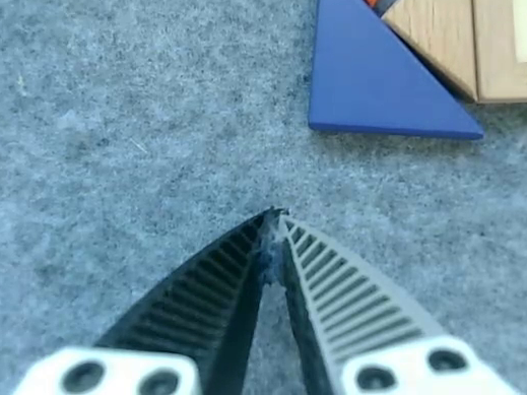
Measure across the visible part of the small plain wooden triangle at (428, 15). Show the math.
Physical size ≈ 2.2 cm
Endpoints: (383, 19), (471, 13)
Size in the image = √((471 − 383)² + (19 − 13)²) = 88 px
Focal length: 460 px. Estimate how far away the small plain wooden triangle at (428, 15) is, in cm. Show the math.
Distance from the camera = focal length × physical size ÷ size in the image = 460 × 2.2 ÷ 88 = 11.5 cm
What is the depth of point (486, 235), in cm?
12.5
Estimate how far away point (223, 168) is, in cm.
13.2
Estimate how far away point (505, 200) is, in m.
0.12
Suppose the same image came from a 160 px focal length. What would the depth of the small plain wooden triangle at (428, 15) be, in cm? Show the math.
Distance from the camera = focal length × physical size ÷ size in the image = 160 × 2.2 ÷ 88 = 4.0 cm
